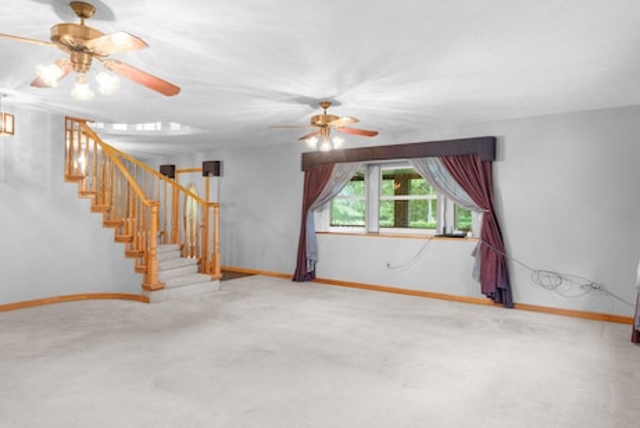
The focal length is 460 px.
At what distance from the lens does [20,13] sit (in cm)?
246

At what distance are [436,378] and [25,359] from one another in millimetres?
3122

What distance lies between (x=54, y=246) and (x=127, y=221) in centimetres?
89

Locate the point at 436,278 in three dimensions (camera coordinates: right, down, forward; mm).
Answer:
(1558, 863, 6294)

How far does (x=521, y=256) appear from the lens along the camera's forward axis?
5.73 m

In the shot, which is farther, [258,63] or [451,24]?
[258,63]

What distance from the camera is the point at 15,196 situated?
5.07m

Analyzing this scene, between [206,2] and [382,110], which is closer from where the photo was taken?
[206,2]

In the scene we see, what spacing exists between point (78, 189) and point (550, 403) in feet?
17.9

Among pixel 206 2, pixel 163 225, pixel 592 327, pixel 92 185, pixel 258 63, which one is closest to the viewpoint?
pixel 206 2

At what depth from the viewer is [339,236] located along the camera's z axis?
718 cm

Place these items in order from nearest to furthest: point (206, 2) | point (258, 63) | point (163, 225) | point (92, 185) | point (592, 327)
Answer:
point (206, 2)
point (258, 63)
point (592, 327)
point (92, 185)
point (163, 225)

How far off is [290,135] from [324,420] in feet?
15.7

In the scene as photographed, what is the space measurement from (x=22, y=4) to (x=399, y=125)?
4.55 meters

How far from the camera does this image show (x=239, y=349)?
3.89m

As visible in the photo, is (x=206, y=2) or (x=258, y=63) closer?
(x=206, y=2)

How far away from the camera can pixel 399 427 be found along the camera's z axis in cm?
263

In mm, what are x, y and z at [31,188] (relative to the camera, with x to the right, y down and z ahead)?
(-3428, -305, 5208)

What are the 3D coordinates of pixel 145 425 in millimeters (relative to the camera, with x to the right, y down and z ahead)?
(-972, 1170, 2514)

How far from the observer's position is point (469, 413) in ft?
9.33

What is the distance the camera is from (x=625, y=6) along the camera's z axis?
258cm

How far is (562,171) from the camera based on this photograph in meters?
5.47

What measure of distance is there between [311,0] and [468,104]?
2952 mm
